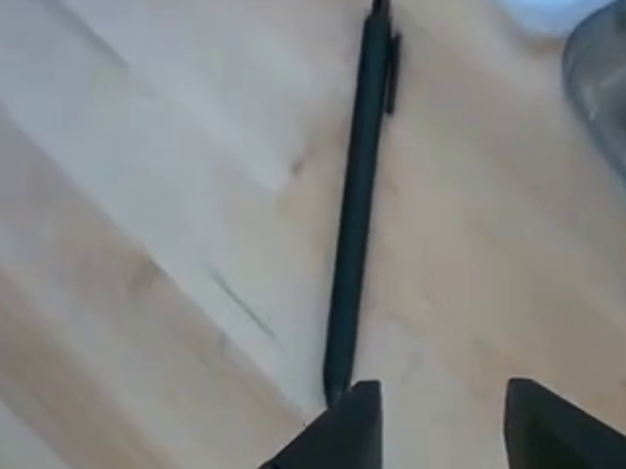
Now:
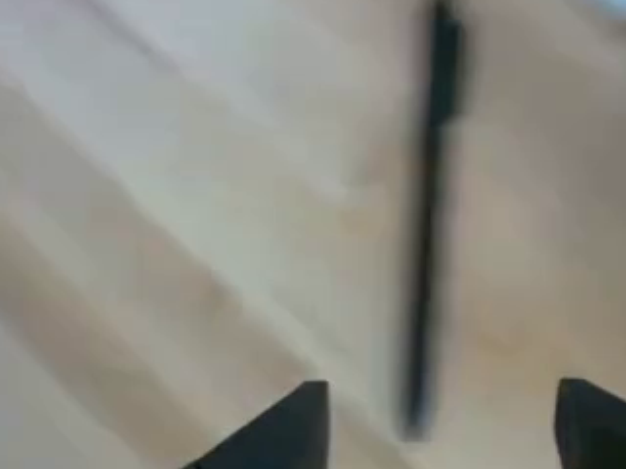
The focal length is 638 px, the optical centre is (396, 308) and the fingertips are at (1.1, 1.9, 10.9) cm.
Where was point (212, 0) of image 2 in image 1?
[168, 4]
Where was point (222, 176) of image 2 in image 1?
[162, 163]
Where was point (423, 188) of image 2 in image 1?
[348, 179]
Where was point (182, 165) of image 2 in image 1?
[125, 151]
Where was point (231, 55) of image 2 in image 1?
[182, 53]
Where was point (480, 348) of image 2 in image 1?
[401, 327]
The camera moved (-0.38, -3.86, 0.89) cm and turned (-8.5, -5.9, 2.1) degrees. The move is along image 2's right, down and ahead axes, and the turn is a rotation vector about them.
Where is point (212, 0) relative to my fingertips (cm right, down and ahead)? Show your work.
Match in image 1: (168, 4)
Lens distortion: small
Without the rotation = (168, 4) rotated by (8.5, 5.9, -2.1) degrees = (211, -101)
Disparity in y = -101 − 0 = -101 px
Pixels from centre = -101 − 308 = -409 px
Depth = (focal length × move down − pixels from centre × move ahead) ÷ disparity = (638 × (-3.86) − (-409) × 0.89) ÷ (-101) = (-2462.68 − (-364.01)) ÷ (-101) = -2098.67 ÷ (-101) = 20.8 cm
Right of the camera = (x − centre x) × depth ÷ focal length = (212 − 396) × 20.8 ÷ 638 = -6.0 cm
Down from the camera = (y − centre y) × depth ÷ focal length = (0 − 308) × 20.8 ÷ 638 = -10.0 cm
From the fingertips = (right, down, depth) − fingertips = (-6.0, -10.0, 20.8) − (1.1, 1.9, 10.9) = (-7.1, -11.9, 9.9) cm
Would the fingertips close on that exact spot? no
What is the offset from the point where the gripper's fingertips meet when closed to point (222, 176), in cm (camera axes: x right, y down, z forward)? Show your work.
Match in image 1: (162, 163)
Lens distortion: small
Without the rotation = (162, 163) rotated by (8.5, 5.9, -2.1) degrees = (219, 74)
Disparity in y = 74 − 176 = -102 px
Pixels from centre = 74 − 308 = -234 px
Depth = (focal length × move down − pixels from centre × move ahead) ÷ disparity = (638 × (-3.86) − (-234) × 0.89) ÷ (-102) = (-2462.68 − (-208.26)) ÷ (-102) = -2254.42 ÷ (-102) = 22.1 cm
Right of the camera = (x − centre x) × depth ÷ focal length = (222 − 396) × 22.1 ÷ 638 = -6.0 cm
Down from the camera = (y − centre y) × depth ÷ focal length = (176 − 308) × 22.1 ÷ 638 = -4.6 cm
From the fingertips = (right, down, depth) − fingertips = (-6.0, -4.6, 22.1) − (1.1, 1.9, 10.9) = (-7.1, -6.5, 11.2) cm
Would the fingertips close on that exact spot? no
